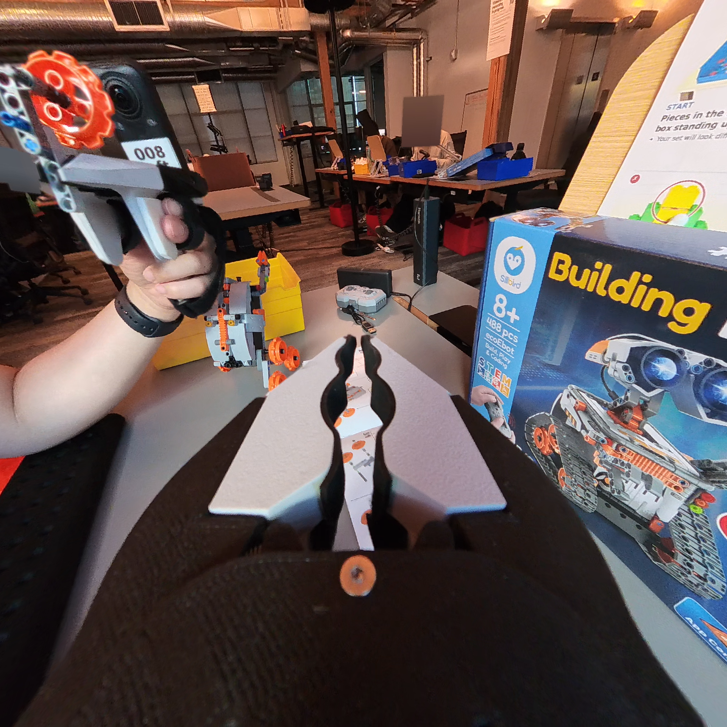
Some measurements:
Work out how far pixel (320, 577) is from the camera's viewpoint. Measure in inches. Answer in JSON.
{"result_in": 2.0}
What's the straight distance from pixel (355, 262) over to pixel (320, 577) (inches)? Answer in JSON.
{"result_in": 130.4}
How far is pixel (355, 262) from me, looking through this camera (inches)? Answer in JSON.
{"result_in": 125.1}
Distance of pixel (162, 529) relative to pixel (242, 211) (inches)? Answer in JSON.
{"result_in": 67.9}
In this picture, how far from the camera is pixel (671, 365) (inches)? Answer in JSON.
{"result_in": 6.5}
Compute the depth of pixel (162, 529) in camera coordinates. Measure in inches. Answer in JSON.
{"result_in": 2.4}
